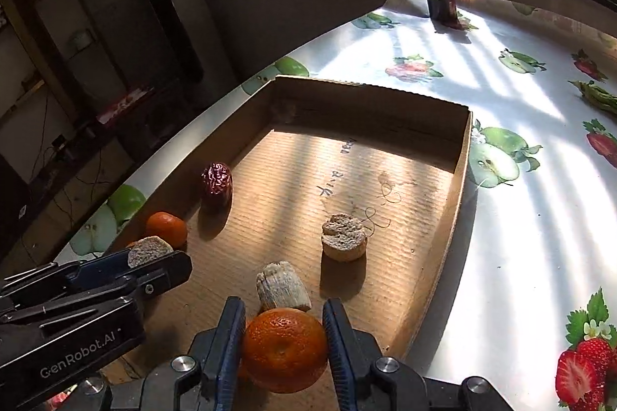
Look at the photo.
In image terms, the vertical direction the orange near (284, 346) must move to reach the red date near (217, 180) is up.
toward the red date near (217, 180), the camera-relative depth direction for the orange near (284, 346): farther
